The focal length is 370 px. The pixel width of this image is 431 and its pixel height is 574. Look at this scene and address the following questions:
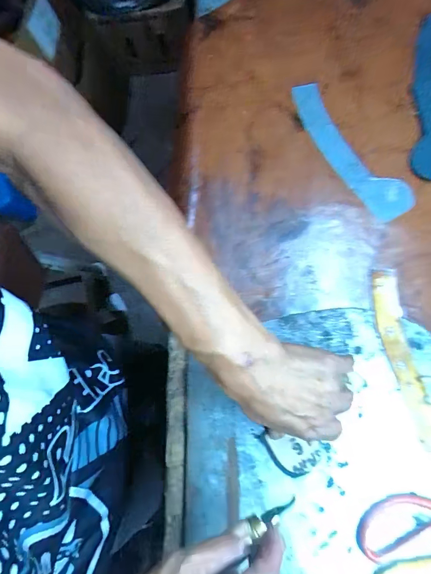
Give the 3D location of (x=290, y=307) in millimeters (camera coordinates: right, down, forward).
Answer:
(85, 23, 413)

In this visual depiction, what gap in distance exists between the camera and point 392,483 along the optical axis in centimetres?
37.9

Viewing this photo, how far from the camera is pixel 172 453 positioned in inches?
15.22

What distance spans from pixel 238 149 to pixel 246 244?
12.2cm

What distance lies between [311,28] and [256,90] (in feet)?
0.372

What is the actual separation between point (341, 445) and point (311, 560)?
111 mm

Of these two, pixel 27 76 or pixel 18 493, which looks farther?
pixel 18 493

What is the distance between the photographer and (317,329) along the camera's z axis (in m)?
0.409

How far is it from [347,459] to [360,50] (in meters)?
0.498

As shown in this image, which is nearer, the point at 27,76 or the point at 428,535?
the point at 27,76

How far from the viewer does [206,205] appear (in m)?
0.426

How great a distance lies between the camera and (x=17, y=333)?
0.274m

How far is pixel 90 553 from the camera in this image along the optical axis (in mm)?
439

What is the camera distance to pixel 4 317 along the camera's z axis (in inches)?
10.29

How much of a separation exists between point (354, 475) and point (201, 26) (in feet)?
1.859

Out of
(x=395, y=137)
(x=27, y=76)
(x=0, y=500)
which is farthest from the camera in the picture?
(x=395, y=137)

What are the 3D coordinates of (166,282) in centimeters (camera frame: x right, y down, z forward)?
(-3.2, -0.3, 24.1)

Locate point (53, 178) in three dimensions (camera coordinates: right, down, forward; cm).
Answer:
(-8.7, -5.9, 19.9)

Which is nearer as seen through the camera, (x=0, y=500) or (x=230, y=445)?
(x=0, y=500)

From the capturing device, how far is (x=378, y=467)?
382 millimetres

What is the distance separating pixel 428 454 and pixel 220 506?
0.725 feet

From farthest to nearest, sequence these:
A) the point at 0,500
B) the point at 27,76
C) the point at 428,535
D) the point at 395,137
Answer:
the point at 395,137
the point at 428,535
the point at 0,500
the point at 27,76

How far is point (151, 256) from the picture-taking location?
23.3 cm
